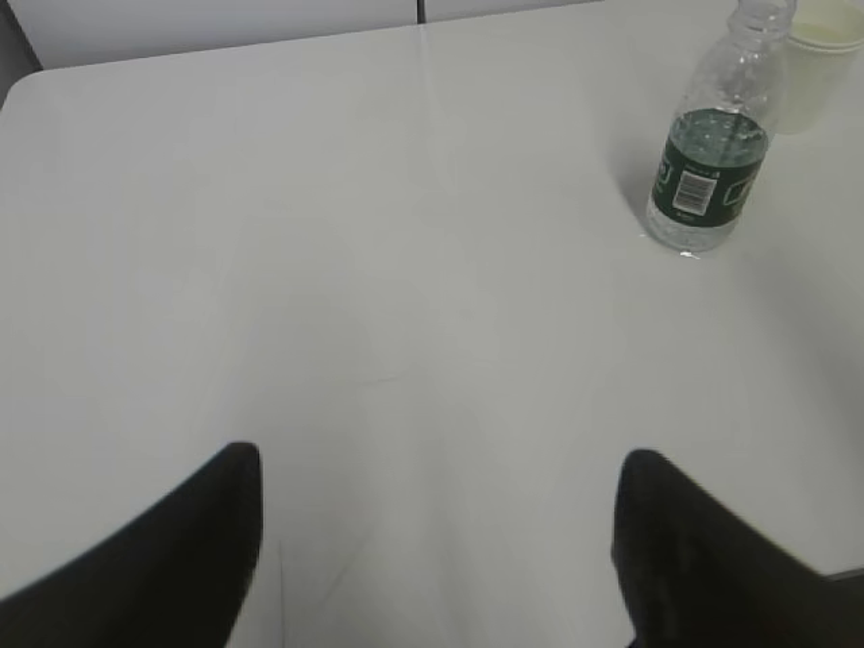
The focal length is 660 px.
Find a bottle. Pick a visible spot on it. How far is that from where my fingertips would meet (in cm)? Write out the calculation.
Where the fingertips would meet: pixel (444, 476), depth ≈ 12.0 cm
Bottle: pixel (709, 155), depth ≈ 41.4 cm
Ahead = object depth - fingertip depth = 41.4 - 12.0 = 29.4 cm
Right of the fingertips ≈ 16.9 cm
Down from the fingertips ≈ -12.2 cm
Straight-line distance = sqrt(ahead^2 + right^2 + down^2) = sqrt(29.4^2 + 16.9^2 + (-12.2)^2) = 36.0 cm
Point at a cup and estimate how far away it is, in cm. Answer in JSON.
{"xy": [824, 74], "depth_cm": 52.0}
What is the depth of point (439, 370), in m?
0.416
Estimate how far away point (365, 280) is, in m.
0.468
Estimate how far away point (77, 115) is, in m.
0.608
